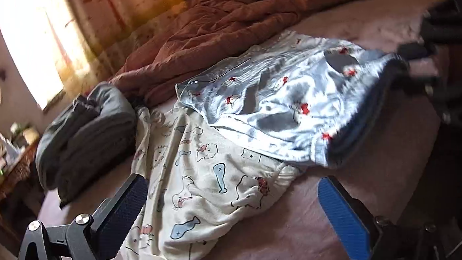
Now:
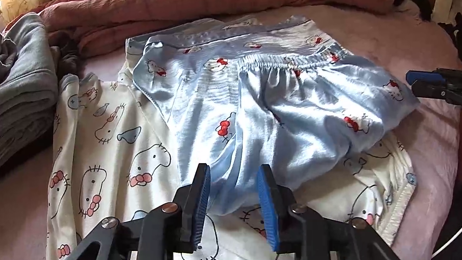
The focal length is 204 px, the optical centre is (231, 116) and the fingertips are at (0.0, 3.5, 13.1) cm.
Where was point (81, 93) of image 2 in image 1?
[151, 121]
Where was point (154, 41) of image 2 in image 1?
[192, 81]
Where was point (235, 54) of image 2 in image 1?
[240, 72]
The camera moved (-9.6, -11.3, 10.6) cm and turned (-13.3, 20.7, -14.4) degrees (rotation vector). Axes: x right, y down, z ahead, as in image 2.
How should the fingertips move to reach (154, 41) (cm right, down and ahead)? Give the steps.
Same point in image 1: (192, 81)
Lens distortion: too large to triangulate
Depth by eye ≈ 27.6 cm
Right of the camera ≈ -11.6 cm
Down from the camera ≈ -11.3 cm
From the fingertips = (right, down, depth) - fingertips = (-11.6, -11.3, 27.6) - (0.0, 3.5, 13.1) = (-11.6, -14.8, 14.5) cm
Is that point where the fingertips would close? no
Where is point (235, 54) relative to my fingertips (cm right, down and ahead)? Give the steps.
Same point in image 1: (240, 72)
Lens distortion: small
Corrected for the turn = (240, 72) rotated by (13.3, -20.7, 14.4) degrees = (181, 10)
Disparity in x = 181 - 235 = -54 px
Pixels from centre = 181 - 231 = -50 px
Depth = (focal length · move right - pixels from centre · move ahead) / disparity = (204 · (-9.6) - (-50) · 10.6) / (-54) = (-1958.4 - (-530)) / (-54) = -1428.4 / (-54) = 26.5 cm
Right of the camera ≈ 0.6 cm
Down from the camera ≈ -8.3 cm
From the fingertips = (right, down, depth) - fingertips = (0.6, -8.3, 26.5) - (0.0, 3.5, 13.1) = (0.6, -11.8, 13.4) cm
Is that point where the fingertips would close? no
